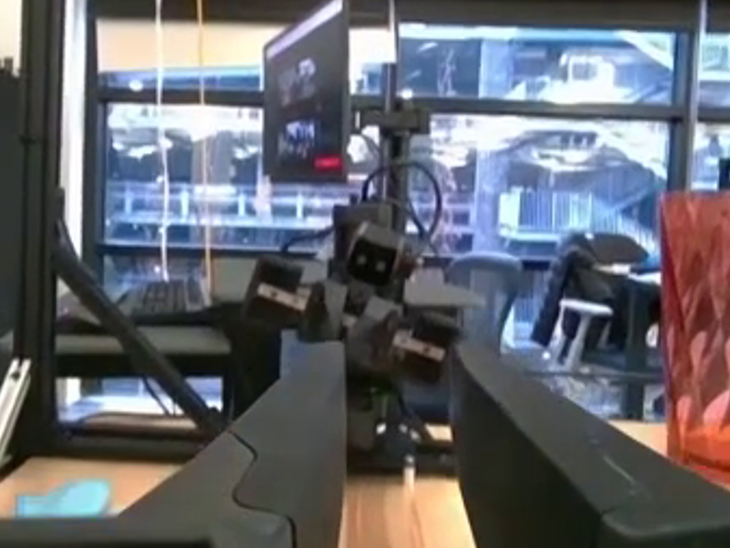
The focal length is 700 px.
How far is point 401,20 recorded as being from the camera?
3.817 metres

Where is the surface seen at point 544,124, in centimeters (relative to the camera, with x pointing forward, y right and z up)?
(385.2, 97.7, 81.6)

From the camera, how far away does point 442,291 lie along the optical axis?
636mm

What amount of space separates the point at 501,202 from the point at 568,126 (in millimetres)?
548

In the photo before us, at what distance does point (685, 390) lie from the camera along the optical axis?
1.335ft

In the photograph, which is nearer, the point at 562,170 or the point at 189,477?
the point at 189,477

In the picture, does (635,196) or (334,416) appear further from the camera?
(635,196)

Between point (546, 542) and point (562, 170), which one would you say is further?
point (562, 170)

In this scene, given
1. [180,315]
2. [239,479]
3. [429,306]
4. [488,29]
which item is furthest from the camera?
[488,29]

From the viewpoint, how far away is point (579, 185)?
12.682 feet

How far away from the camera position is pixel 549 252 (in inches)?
154.57

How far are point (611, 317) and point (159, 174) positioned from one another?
2.482 metres

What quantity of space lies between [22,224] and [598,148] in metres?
3.575

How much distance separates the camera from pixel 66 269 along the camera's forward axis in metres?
0.759

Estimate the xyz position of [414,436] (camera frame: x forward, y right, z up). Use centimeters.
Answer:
(81.5, 5.6, -18.5)

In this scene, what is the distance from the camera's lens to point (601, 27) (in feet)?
12.445

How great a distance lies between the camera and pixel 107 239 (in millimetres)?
3942

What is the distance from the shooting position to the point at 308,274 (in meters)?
0.618

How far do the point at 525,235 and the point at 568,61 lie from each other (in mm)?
967

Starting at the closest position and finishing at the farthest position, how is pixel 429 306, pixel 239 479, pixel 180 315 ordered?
pixel 239 479
pixel 429 306
pixel 180 315

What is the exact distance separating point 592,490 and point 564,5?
4.143 meters

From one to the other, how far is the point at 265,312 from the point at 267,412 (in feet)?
1.808

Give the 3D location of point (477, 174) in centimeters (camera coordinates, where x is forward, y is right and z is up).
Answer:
(386.5, 61.3, 54.6)
